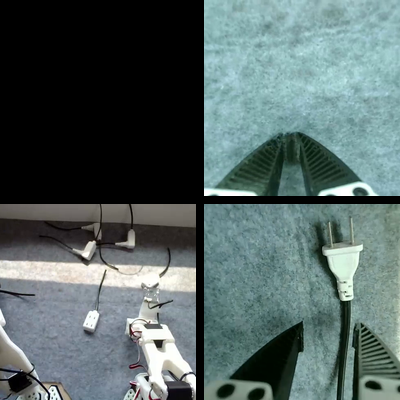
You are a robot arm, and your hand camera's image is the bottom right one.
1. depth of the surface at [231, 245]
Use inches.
4.6 inches
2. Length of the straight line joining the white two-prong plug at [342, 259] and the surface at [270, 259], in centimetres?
4.7 centimetres
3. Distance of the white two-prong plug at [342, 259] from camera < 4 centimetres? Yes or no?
No
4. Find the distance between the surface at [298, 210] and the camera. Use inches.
4.4 inches
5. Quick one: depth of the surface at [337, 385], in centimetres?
15.5 centimetres
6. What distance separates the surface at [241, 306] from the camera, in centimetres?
13.2 centimetres
